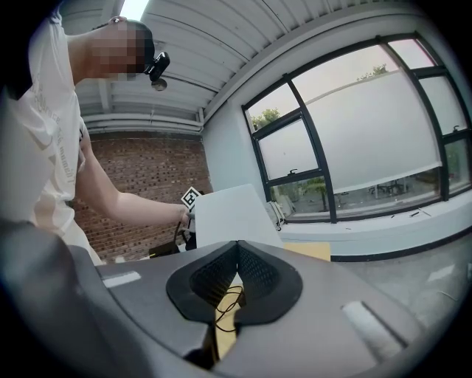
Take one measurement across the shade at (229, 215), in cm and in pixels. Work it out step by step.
Physical span ≈ 16.1 cm
Edges: (195, 216), (268, 215)
Apparent span = √((268 - 195)² + (216 - 215)²) = 73 px
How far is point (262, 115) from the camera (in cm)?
168.3
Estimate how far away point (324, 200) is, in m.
1.25
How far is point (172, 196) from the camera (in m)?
1.84
